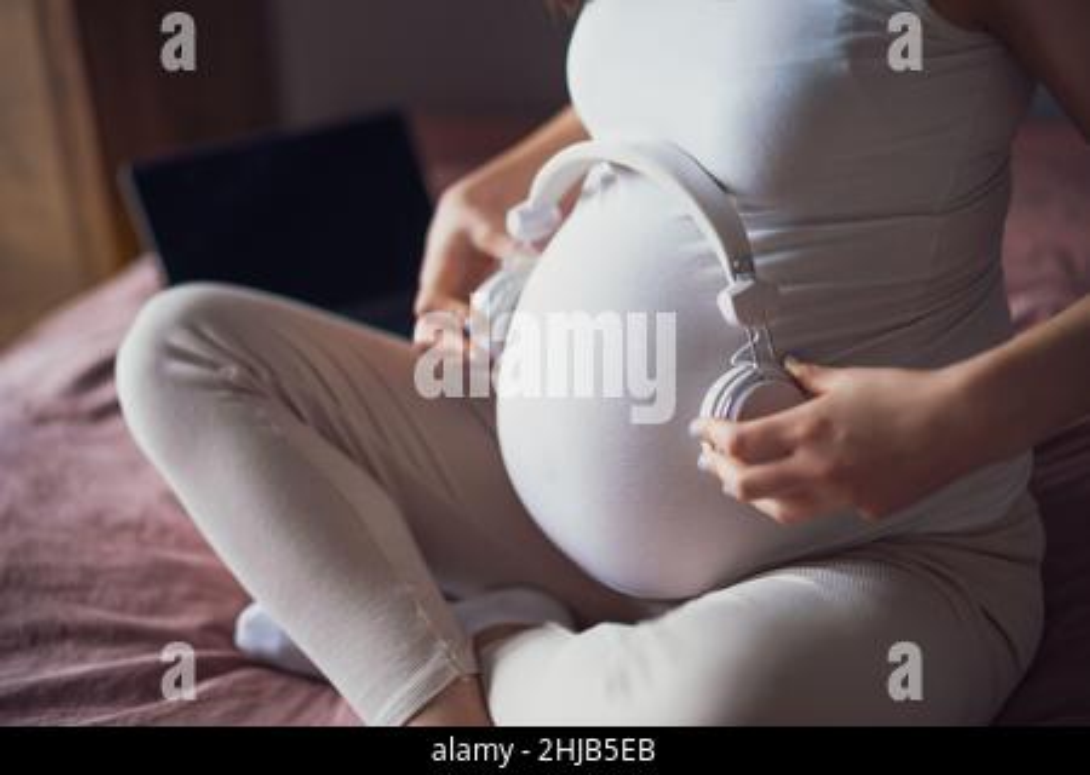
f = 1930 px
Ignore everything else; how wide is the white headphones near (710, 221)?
It's about 0.163 metres across.
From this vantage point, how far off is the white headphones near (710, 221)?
Its depth is about 1.151 metres.
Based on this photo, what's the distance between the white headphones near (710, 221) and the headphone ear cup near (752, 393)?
Roughly 0.107 metres.
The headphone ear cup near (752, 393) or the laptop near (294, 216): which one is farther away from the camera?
I'd go with the laptop.
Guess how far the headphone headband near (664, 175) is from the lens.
It's 1.182 metres away.
